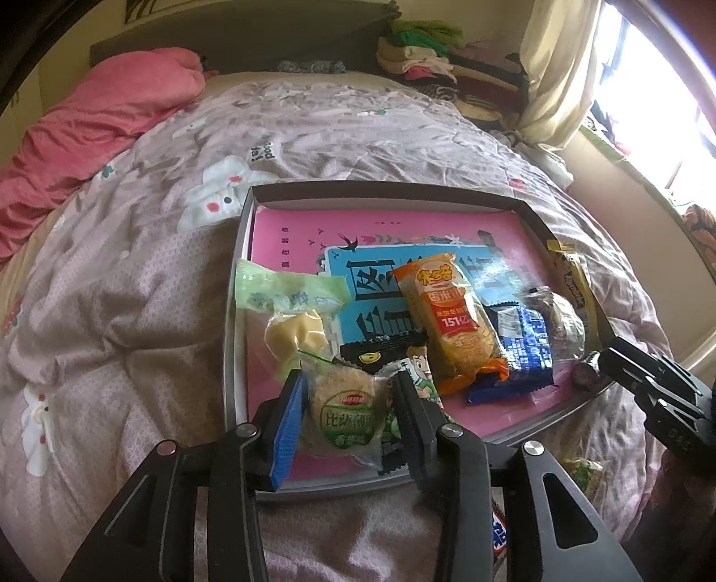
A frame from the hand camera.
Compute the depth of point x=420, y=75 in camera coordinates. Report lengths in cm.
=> It's roughly 110.6 cm from the lens.
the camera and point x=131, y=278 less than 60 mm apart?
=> no
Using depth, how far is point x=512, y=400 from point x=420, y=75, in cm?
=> Around 167.3 cm, point to point.
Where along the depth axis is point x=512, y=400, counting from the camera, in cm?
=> Close to 15.7 cm.
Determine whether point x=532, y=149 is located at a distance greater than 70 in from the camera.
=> no
